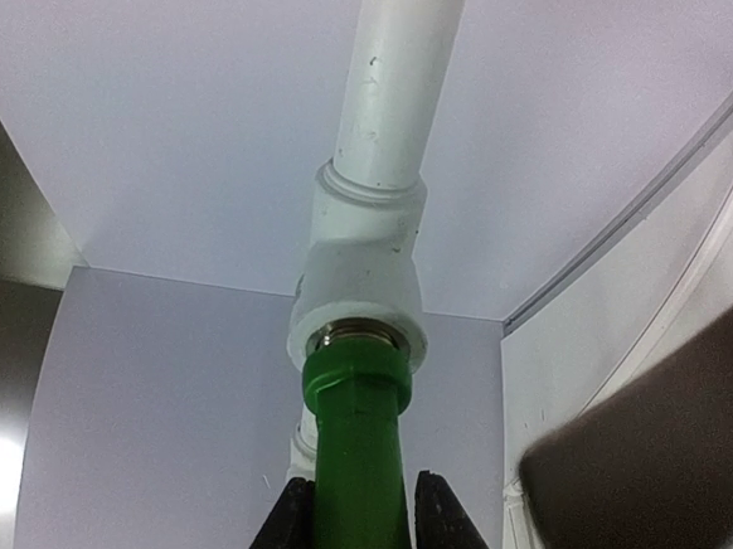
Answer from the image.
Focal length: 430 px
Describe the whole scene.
A green, tube-shaped part is joined to a white pipe fitting, with a white pipe running up from it against pale panels. Dark gripper tips show at the bottom edge on either side of the green part. A blurry dark brown shape fills the lower right, and a bright glare shows at the lower left.
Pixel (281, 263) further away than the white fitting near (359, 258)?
Yes.
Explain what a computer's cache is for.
A cache keeps frequently used data close at hand so the computer can get to it faster.
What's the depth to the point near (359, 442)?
8.4 cm.
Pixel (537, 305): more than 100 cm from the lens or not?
No.
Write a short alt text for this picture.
Green part attached to white pipework
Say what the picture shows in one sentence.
It shows a close view of a green part connected to a white pipe fitting, with dark gripper tips near it.
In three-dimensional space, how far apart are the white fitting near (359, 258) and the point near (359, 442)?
4.8 cm.
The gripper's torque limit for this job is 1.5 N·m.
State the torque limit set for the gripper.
1.5 N·m
